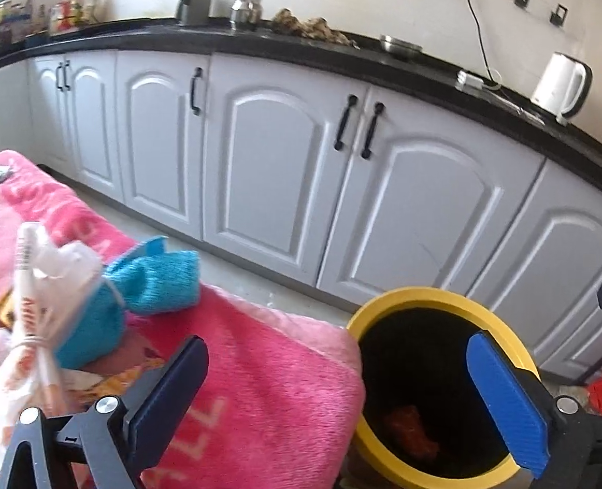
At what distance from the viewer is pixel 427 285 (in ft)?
2.54

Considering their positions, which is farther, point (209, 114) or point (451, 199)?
point (209, 114)

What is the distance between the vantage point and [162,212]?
3.395 feet

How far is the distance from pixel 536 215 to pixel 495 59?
65.1cm

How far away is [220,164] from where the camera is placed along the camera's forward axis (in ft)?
2.70

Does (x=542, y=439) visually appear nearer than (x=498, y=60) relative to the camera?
Yes

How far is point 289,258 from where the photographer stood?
2.991 ft

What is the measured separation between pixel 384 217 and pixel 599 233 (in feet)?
1.77

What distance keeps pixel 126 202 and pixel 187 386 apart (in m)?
1.21

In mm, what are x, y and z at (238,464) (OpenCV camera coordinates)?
(-44, 142, 168)

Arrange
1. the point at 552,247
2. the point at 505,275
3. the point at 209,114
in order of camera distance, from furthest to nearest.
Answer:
1. the point at 209,114
2. the point at 505,275
3. the point at 552,247

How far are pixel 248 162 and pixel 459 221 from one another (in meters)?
0.53

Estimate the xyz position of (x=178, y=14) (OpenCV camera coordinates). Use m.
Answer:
(-0.518, -0.921, 0.969)

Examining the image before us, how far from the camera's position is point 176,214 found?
1.01 meters

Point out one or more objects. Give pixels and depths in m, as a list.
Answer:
- pink blanket (281, 363): 0.237 m
- teal cloth (146, 279): 0.228 m

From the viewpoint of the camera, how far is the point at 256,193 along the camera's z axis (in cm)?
83.0

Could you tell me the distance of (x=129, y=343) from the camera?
22.5cm

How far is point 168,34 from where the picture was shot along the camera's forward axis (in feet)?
2.11
